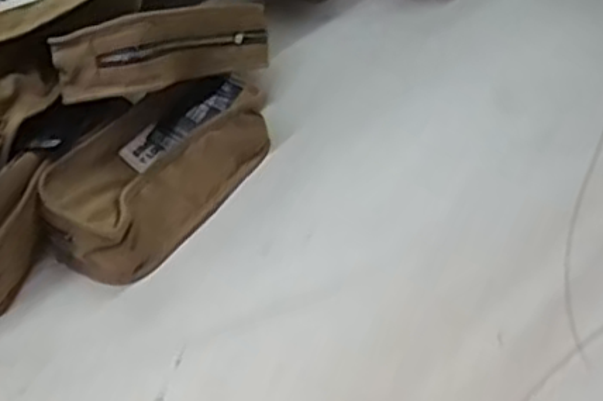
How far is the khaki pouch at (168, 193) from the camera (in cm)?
60.5
